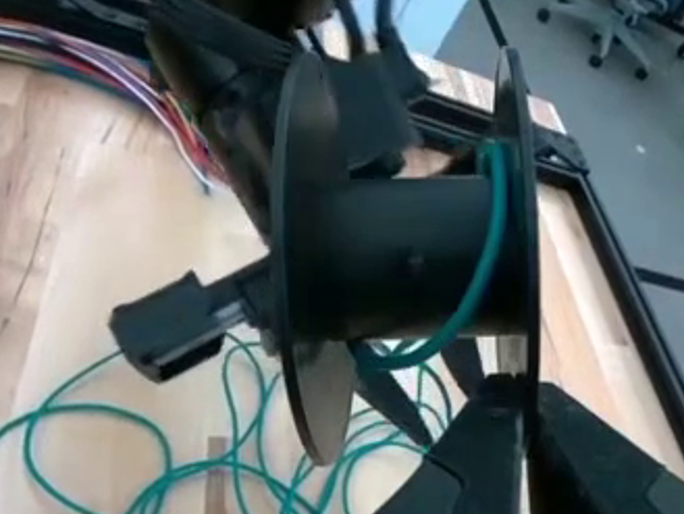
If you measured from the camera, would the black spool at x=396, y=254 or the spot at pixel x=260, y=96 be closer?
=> black spool at x=396, y=254
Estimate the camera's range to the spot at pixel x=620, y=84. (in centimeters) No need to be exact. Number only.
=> 328
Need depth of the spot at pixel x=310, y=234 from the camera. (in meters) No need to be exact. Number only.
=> 0.12
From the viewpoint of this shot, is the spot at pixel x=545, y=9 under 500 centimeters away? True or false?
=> true
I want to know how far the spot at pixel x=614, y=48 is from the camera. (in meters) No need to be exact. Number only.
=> 3.59
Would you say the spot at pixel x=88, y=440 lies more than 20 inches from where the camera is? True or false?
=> false
